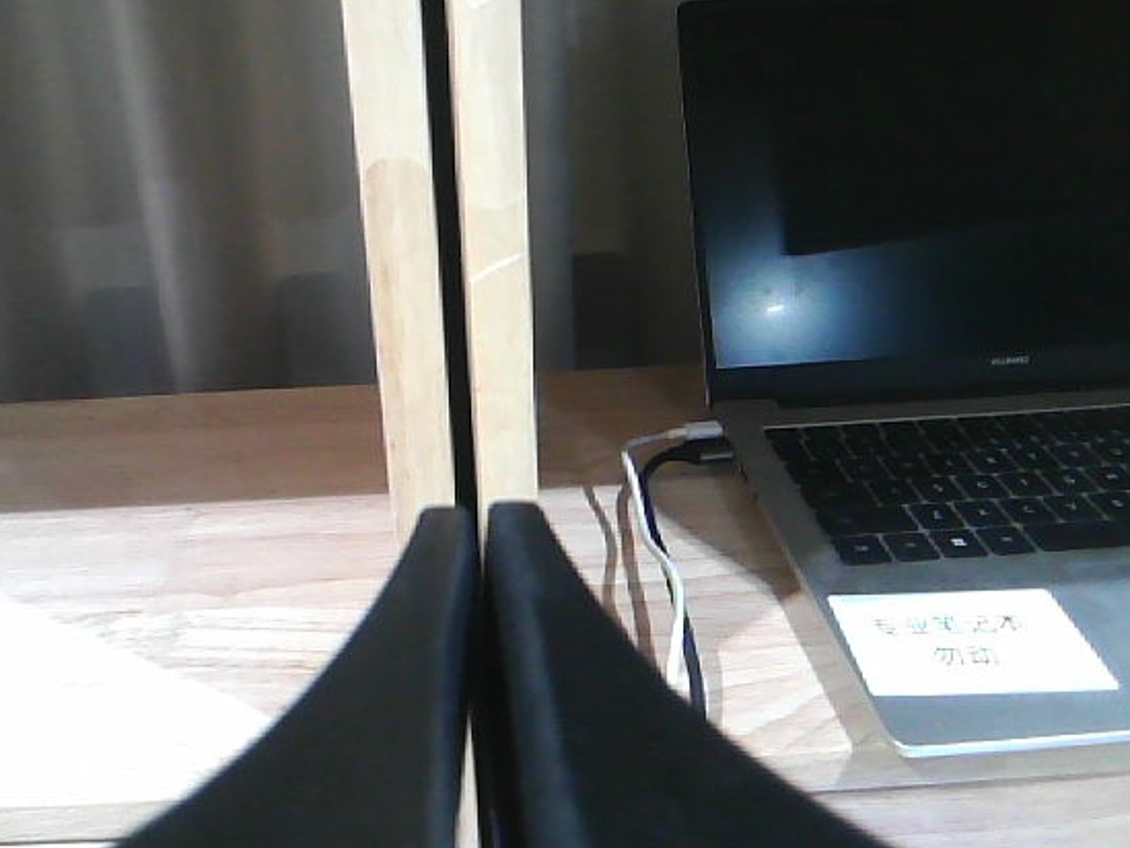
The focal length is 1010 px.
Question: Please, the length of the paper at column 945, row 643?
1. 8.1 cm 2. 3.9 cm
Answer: 1

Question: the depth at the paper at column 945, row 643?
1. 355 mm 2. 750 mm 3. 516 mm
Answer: 1

